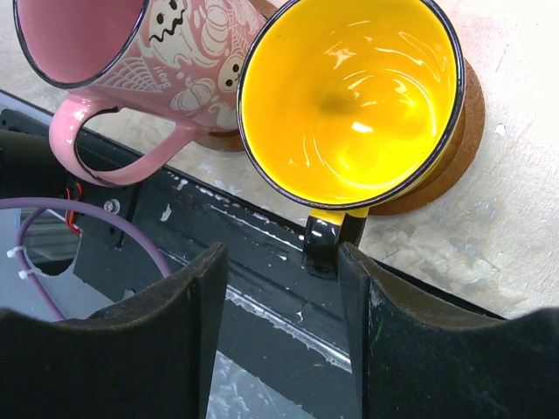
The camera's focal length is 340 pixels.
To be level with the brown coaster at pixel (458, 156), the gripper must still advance 2.4 in.
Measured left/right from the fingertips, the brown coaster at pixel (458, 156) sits 3.8 in right.
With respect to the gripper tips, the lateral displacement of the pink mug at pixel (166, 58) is 2.0 in left.
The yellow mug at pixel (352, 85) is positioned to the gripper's right.
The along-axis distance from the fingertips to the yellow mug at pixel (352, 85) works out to 3.3 in.
